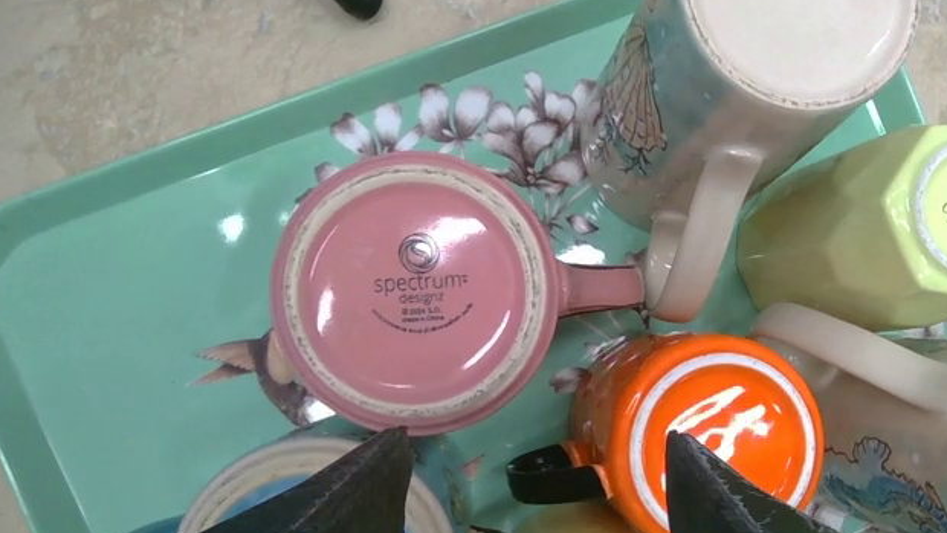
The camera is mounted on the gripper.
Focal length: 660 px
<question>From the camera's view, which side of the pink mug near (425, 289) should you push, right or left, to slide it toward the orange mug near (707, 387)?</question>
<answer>left</answer>
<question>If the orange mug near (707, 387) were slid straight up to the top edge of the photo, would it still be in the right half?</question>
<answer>yes</answer>
